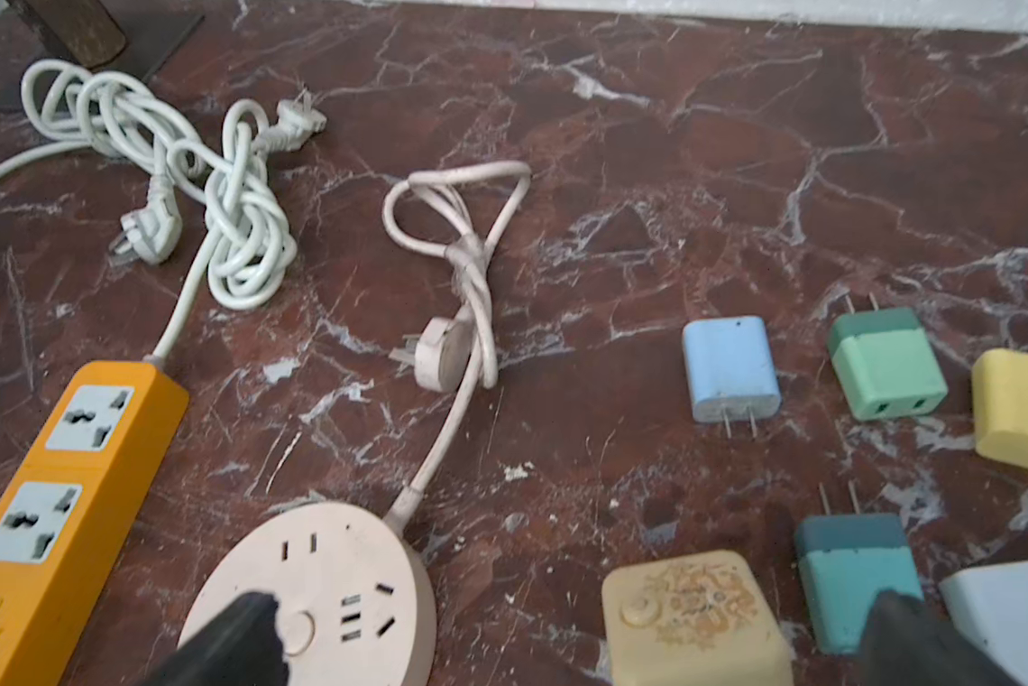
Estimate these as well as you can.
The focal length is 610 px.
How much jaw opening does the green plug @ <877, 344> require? 4.7cm
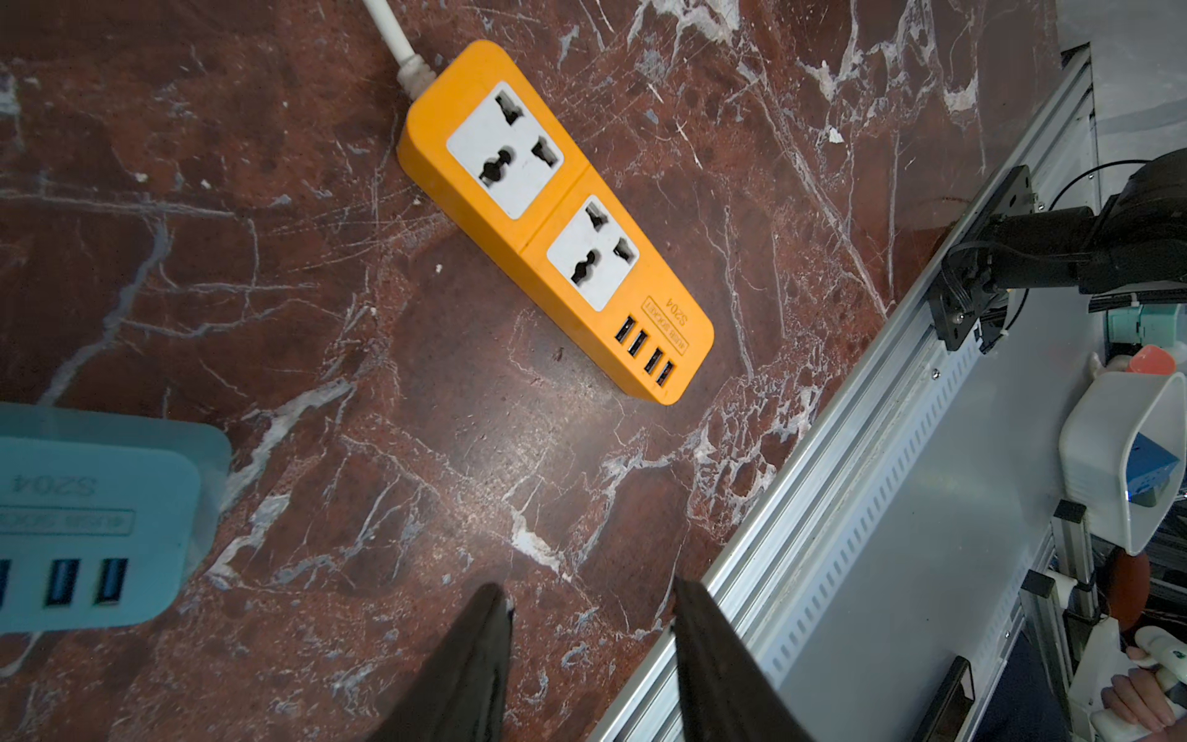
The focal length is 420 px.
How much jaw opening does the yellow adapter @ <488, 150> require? 5.4cm
